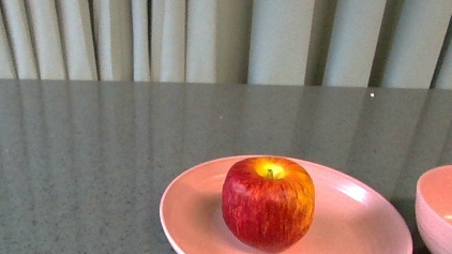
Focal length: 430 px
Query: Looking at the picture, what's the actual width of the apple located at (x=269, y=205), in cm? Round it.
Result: 7 cm wide.
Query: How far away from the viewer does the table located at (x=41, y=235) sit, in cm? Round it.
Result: Around 36 cm.
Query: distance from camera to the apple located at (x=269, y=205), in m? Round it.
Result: Approximately 0.30 m.
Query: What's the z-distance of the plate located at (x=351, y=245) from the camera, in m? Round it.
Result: Close to 0.34 m.
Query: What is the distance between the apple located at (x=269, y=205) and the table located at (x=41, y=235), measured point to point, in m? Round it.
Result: It comes to 0.19 m.
